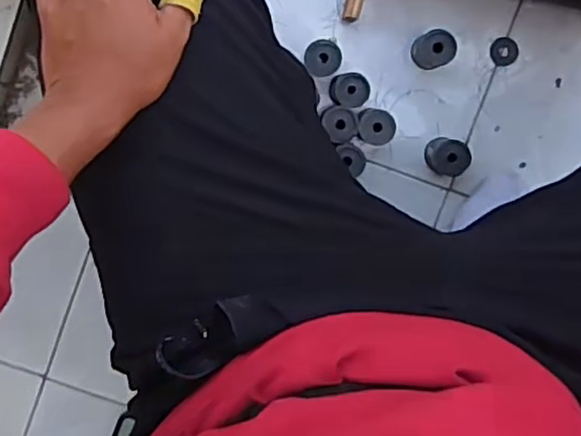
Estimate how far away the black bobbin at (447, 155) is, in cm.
81.1
